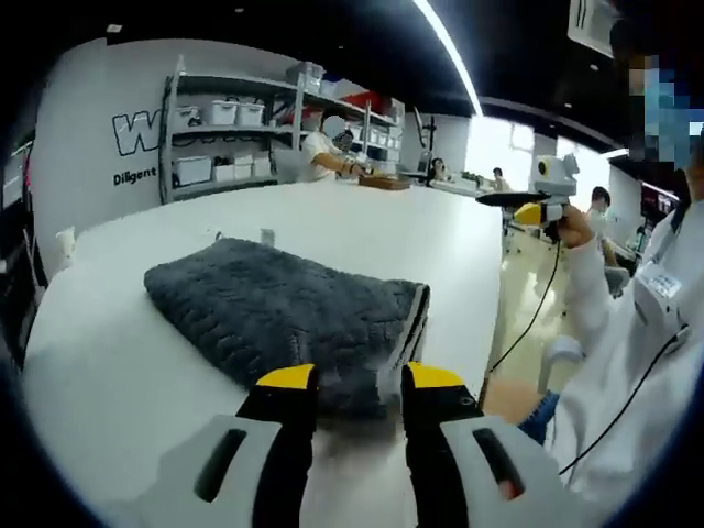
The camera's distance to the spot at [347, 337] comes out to 179 mm.
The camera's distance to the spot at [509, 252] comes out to 3452 mm.
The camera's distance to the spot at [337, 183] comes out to 1520 mm.
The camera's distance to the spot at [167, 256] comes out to 336 mm.
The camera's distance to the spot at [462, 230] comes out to 692 mm.
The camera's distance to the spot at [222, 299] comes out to 198 mm.
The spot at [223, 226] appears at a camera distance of 519 mm.
